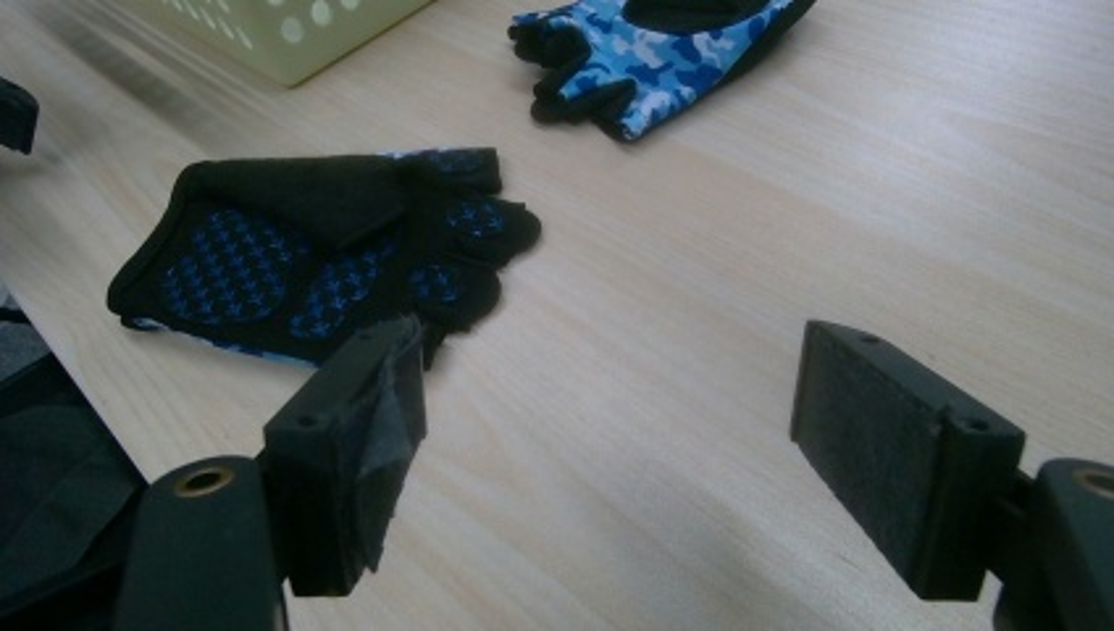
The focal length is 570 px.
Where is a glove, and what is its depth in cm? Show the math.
Position in the image: (300, 248)
Edges: (126, 263), (515, 254)
Apparent span = sqrt((515 - 126)^2 + (263 - 254)^2) = 389 px
Actual span: about 12.5 cm
Distance = focal length * actual span / apparent span = 570 * 12.5 / 389 = 18.3 cm
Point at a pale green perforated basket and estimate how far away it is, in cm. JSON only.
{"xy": [285, 35], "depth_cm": 23.1}
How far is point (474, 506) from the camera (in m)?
0.138
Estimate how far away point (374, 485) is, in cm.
7.7
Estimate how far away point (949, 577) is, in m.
0.067
